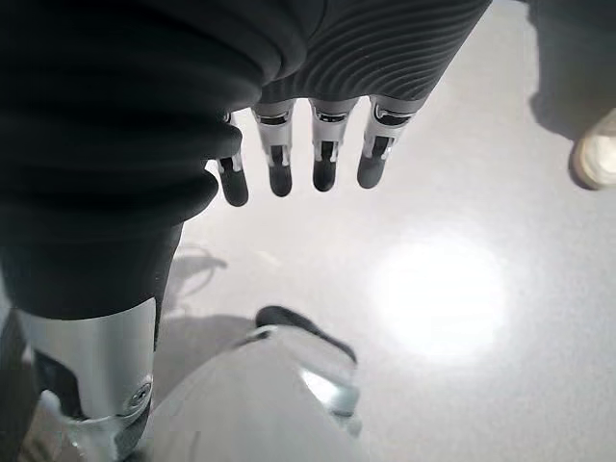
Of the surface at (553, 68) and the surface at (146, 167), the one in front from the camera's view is the surface at (146, 167).
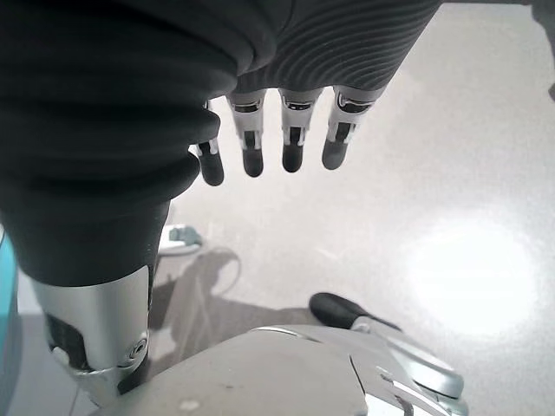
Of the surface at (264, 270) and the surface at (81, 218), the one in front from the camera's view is the surface at (81, 218).
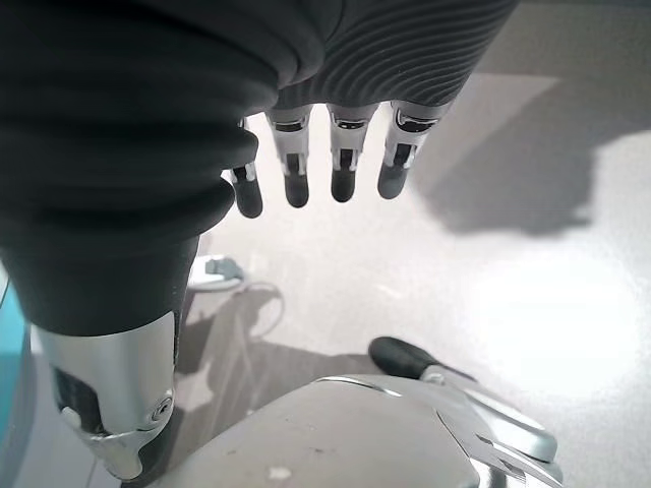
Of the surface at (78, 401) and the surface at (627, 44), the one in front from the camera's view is the surface at (78, 401).
